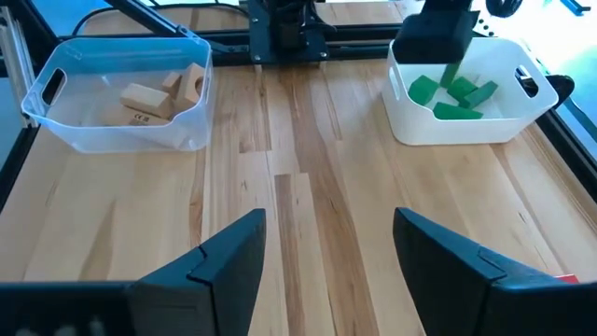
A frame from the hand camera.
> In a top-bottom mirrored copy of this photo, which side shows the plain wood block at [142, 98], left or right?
left
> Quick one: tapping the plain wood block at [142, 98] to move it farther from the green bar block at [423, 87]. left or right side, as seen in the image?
right
